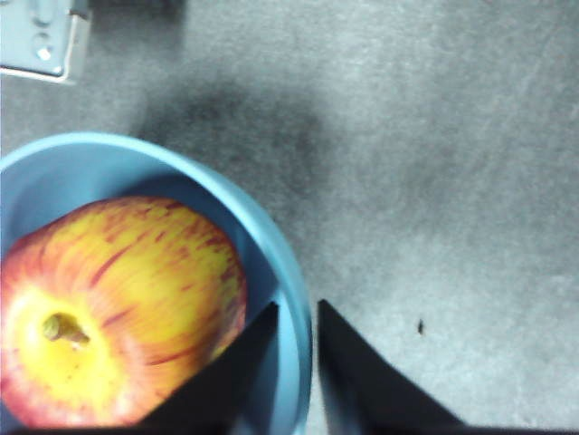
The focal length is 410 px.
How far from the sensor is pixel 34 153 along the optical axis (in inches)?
4.37

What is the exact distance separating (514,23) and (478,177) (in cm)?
5.0

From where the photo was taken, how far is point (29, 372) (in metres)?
0.110

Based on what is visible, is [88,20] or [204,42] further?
[204,42]

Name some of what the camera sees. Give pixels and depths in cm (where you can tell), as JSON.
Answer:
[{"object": "apple", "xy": [128, 300], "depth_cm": 10.1}, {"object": "bowl", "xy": [137, 159]}]

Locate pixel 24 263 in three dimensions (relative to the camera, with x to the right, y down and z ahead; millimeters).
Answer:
(-70, 12, 106)

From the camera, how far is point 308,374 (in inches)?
3.93

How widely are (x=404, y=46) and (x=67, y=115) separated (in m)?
0.138

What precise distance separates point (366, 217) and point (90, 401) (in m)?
0.102

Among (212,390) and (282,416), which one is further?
(282,416)

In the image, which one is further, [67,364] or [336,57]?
[336,57]

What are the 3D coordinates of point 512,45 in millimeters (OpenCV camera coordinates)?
(69, -55, 131)

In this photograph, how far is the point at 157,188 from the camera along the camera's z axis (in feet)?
0.457

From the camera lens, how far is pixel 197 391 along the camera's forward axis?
76 millimetres

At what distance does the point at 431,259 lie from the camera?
14.6cm

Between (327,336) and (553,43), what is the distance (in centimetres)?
11.5

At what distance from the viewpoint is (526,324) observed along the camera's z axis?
0.142 meters

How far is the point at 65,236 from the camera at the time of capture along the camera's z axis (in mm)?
106
